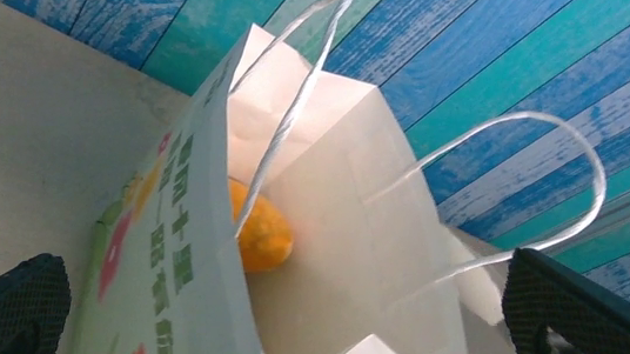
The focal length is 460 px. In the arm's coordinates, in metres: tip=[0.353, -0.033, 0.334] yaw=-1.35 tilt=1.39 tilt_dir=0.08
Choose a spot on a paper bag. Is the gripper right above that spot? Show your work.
Paper bag: pixel (169, 327)
Going straight down, the gripper lands: below the image
Offset right in the image ≈ 0.031 m
Offset up in the image ≈ 0.045 m
Image right, in the arm's axes = (cos(yaw), sin(yaw)) = (cos(-1.35), sin(-1.35)) = (0.219, -0.976)
Image up, in the arm's axes = (-sin(yaw), cos(yaw)) = (0.976, 0.219)
Move = offset right × image right + offset up × image up = 0.031 × (0.219, -0.976) + 0.045 × (0.976, 0.219) = (0.051, -0.020) m
New position = tip + move = (0.353, -0.033) + (0.051, -0.020) = (0.404, -0.053) m
Distance to move = √(0.051² + (-0.020)²) = 0.055 m
Lined up (within 0.02 m)? 0.055 ≥ 0.02, so no
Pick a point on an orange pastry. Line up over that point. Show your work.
Orange pastry: pixel (266, 239)
Going straight down, the gripper lands: below the image
Offset right in the image ≈ 0.111 m
Offset up in the image ≈ 0.150 m
Image right, in the arm's axes = (cos(yaw), sin(yaw)) = (cos(-1.35), sin(-1.35)) = (0.219, -0.976)
Image up, in the arm's axes = (-sin(yaw), cos(yaw)) = (0.976, 0.219)
Move = offset right × image right + offset up × image up = 0.111 × (0.219, -0.976) + 0.150 × (0.976, 0.219) = (0.171, -0.075) m
New position = tip + move = (0.353, -0.033) + (0.171, -0.075) = (0.524, -0.108) m
Distance to move = √(0.171² + (-0.075)²) = 0.187 m
Lined up before the move (within 0.02 m)? 0.187 ≥ 0.02, so no
